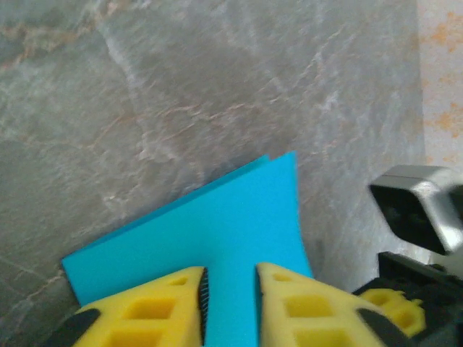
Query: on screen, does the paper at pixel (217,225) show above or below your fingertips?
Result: above
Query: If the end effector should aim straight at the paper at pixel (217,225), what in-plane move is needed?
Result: 0.5cm left and 0.9cm up
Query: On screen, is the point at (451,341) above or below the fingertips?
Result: below
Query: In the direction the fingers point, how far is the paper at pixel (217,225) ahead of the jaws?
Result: approx. 1.7cm
